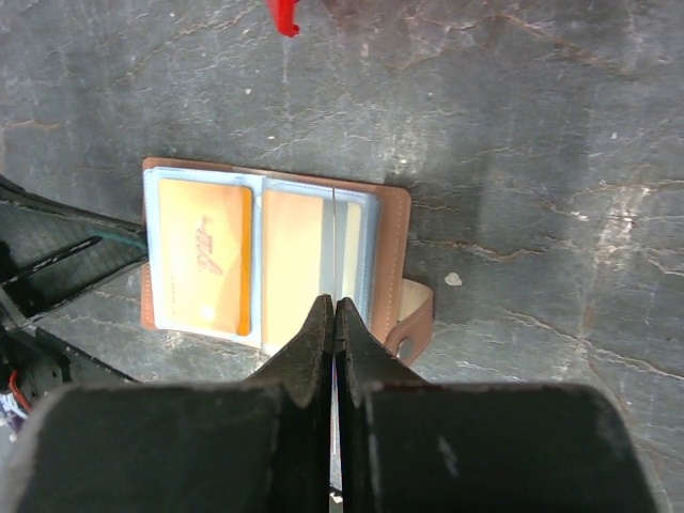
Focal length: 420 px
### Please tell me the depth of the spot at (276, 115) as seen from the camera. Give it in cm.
20.6 cm

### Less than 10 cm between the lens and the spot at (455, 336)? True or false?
false

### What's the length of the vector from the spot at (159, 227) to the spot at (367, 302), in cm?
12.5 cm

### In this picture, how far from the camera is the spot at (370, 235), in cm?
19.2 cm

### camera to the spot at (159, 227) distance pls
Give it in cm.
23.4 cm

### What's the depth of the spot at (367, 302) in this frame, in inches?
7.9 in

